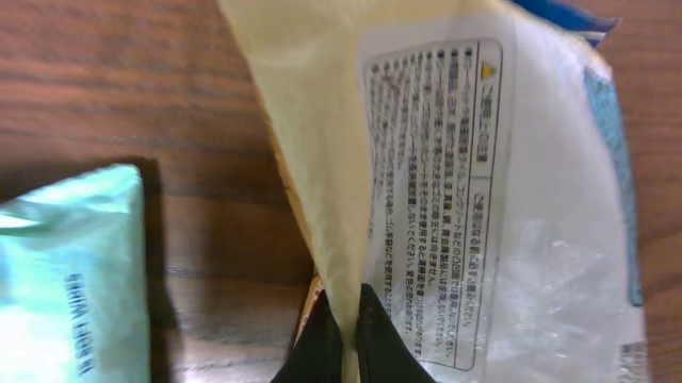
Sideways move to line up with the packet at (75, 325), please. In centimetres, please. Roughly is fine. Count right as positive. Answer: -6
